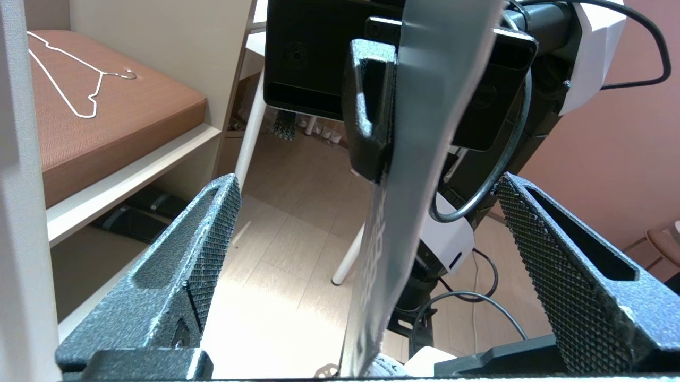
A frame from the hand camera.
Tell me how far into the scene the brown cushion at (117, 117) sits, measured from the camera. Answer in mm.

Roughly 744 mm from the viewpoint.

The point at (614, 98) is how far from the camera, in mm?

Approximately 1721 mm.

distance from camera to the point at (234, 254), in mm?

It's roughly 1248 mm from the lens.

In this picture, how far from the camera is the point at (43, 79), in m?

Close to 0.743 m.

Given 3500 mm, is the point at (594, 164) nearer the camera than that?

Yes

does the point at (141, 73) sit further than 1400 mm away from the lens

No

